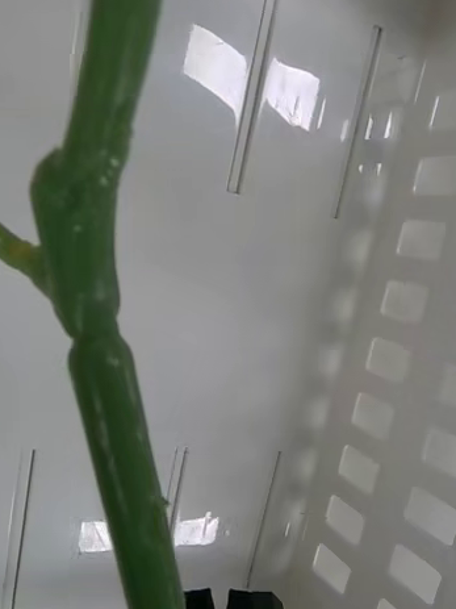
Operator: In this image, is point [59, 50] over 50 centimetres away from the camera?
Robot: No.
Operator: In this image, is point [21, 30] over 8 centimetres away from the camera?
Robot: Yes.
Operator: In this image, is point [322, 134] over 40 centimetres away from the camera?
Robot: No.
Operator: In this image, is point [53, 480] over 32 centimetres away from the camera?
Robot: No.
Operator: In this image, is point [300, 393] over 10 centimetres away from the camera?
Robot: Yes.
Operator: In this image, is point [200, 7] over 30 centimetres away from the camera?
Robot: No.
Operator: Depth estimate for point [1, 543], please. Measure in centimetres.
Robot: Approx. 20.8 centimetres.
